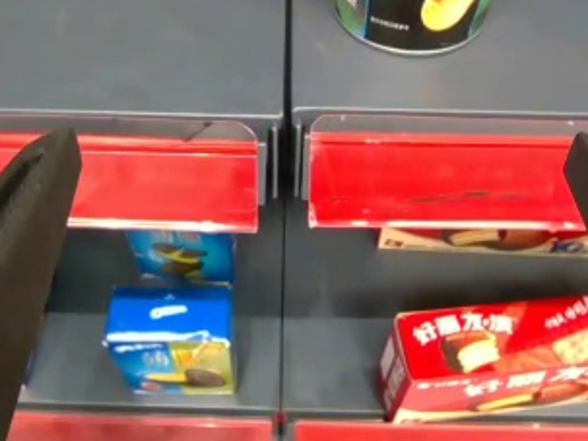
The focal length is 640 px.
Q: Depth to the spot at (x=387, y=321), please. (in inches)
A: It's roughly 24.0 in from the lens.
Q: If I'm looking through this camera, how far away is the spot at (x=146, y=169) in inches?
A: The spot at (x=146, y=169) sits about 9.8 in away.
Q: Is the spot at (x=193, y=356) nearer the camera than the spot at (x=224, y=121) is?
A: no
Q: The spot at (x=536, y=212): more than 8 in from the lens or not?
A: yes
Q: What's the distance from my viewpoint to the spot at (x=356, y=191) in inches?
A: 10.1 in.
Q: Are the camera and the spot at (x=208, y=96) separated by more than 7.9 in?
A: yes
